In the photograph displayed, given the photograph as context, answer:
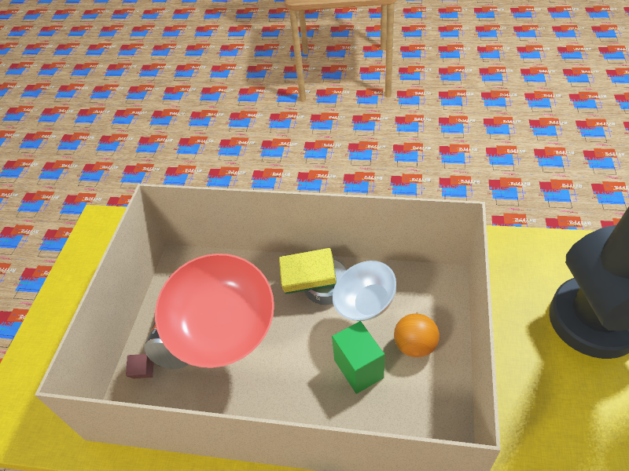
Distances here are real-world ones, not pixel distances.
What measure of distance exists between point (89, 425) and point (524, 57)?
244.6 centimetres

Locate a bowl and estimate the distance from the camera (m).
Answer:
(214,310), 0.876 m

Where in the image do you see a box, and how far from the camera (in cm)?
(358,356), 83.1 cm

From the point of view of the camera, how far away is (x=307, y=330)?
962 millimetres

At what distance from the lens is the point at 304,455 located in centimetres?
76.8

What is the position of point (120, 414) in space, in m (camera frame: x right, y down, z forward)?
(-0.263, 0.243, 0.750)

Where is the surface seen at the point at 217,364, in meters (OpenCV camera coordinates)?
(-0.141, 0.188, 0.802)

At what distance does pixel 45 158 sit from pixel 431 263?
1.951m

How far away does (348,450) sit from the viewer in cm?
72.6

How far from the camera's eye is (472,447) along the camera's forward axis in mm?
652

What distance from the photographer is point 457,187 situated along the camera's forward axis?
6.785 ft

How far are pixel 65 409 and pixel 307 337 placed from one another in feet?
1.271

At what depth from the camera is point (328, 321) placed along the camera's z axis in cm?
97.0

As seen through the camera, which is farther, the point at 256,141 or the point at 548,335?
the point at 256,141

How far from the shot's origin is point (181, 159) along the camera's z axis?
2.292 m

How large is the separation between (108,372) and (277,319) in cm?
29.5

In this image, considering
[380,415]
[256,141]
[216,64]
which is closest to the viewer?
[380,415]

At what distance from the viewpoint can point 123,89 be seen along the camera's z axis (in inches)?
104.36

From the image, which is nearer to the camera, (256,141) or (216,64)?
(256,141)

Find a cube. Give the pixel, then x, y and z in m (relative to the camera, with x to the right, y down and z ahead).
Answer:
[139,366], at (-0.285, 0.215, 0.901)
